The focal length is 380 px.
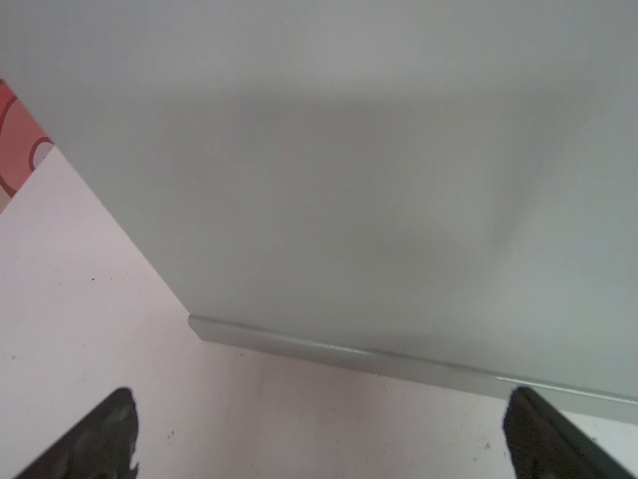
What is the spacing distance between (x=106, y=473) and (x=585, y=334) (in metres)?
0.13

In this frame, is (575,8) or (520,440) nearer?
(575,8)

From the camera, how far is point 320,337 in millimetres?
161

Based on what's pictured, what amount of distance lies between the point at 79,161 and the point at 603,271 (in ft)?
0.43

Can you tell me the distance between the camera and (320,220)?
96 millimetres

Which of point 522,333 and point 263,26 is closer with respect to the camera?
point 263,26

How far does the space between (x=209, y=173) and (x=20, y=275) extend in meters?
0.20

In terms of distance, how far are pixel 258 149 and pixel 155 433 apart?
141 mm

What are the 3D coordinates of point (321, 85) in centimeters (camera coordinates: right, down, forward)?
(0.1, -2.5, 6.4)

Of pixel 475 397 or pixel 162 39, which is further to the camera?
pixel 475 397

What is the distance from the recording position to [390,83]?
0.06 metres

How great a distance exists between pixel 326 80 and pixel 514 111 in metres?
0.03

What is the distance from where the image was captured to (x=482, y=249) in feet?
0.30

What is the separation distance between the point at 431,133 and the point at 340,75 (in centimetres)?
2.0

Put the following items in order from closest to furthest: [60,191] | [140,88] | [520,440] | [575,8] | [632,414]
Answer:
[575,8] → [140,88] → [520,440] → [632,414] → [60,191]

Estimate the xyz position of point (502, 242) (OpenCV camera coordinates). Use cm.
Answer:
(4.3, 0.0, 8.9)

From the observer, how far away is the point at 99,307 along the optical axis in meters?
0.20

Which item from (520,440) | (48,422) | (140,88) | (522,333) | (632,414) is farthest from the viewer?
(48,422)

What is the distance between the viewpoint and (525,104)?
2.36 inches

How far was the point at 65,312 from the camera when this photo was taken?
205 millimetres

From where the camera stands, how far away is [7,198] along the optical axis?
323 millimetres

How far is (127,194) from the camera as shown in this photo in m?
0.10

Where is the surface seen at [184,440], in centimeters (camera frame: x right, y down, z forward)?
(-5.6, 7.6, 16.8)
